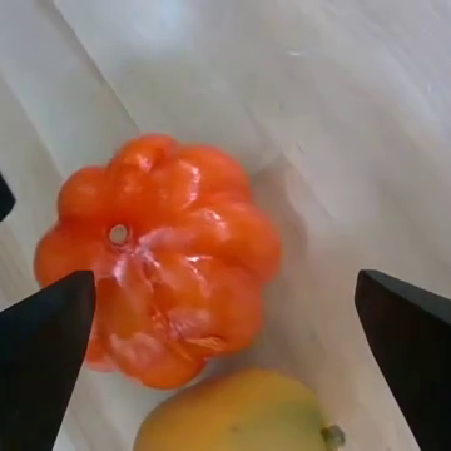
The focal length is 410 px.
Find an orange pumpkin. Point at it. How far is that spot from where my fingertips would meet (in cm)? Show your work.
Where the fingertips would meet: at (238, 292), depth ≈ 10.9 cm
Orange pumpkin: at (164, 227), depth ≈ 11.4 cm
Ahead = object depth - fingertip depth = 11.4 - 10.9 = 0.5 cm
Right of the fingertips ≈ -2.0 cm
Down from the fingertips ≈ -1.7 cm
Straight-line distance = sqrt(ahead^2 + right^2 + down^2) = sqrt(0.5^2 + (-2.0)^2 + (-1.7)^2) = 2.7 cm
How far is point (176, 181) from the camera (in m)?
0.119
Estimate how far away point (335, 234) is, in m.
0.150
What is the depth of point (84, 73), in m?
0.196
